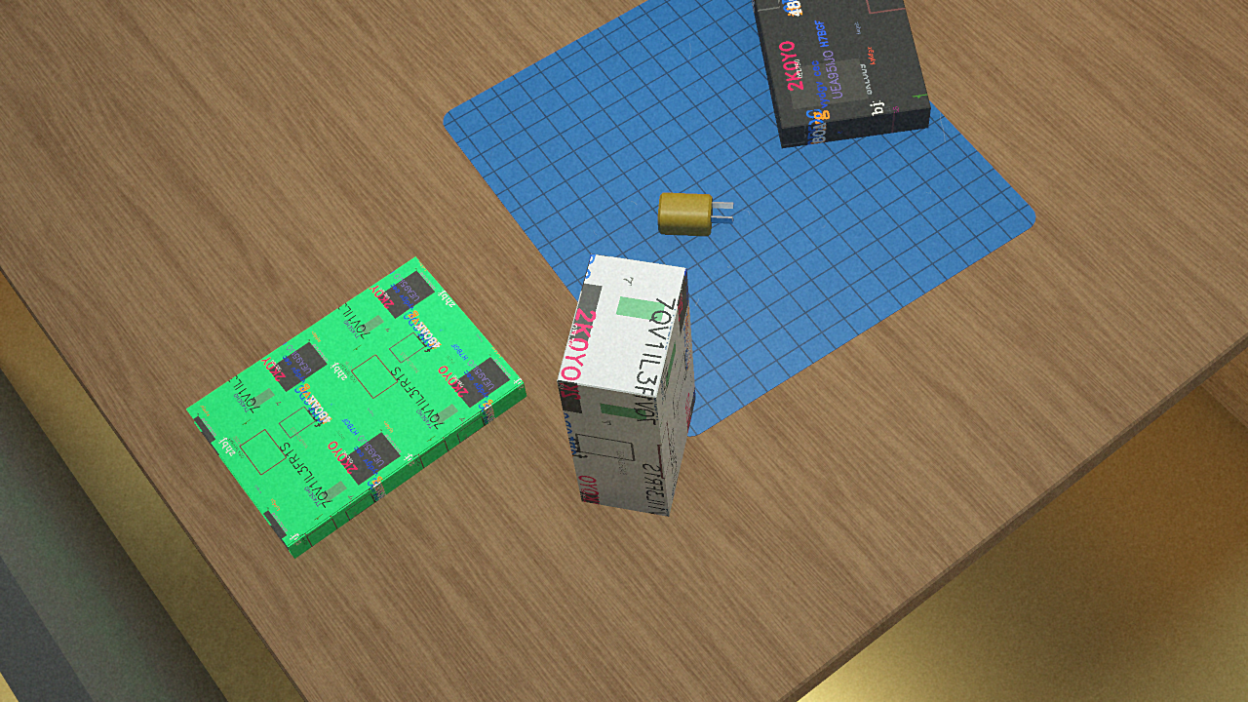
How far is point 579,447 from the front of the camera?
47.24 inches

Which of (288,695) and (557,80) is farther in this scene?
(288,695)

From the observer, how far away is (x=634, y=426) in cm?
115.5

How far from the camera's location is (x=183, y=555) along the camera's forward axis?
1.998 meters

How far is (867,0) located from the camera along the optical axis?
144.5 centimetres

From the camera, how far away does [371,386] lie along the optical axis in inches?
51.61

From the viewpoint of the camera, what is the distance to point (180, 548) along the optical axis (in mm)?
2003

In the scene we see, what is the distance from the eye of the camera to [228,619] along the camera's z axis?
1.958 meters

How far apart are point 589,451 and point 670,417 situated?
0.193 feet

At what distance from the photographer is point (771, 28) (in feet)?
4.716

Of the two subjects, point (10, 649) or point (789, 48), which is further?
point (789, 48)

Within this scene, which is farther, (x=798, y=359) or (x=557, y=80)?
(x=557, y=80)

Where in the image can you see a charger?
[689, 214]

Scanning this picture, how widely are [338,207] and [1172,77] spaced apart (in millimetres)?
657

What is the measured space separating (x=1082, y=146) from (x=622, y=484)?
0.459 m

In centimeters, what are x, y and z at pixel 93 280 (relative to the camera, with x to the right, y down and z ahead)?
(-40.6, -5.4, 139.8)

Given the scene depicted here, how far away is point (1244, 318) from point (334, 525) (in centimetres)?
66.6

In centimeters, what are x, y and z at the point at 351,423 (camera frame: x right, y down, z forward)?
(-19.4, 5.2, 129.7)
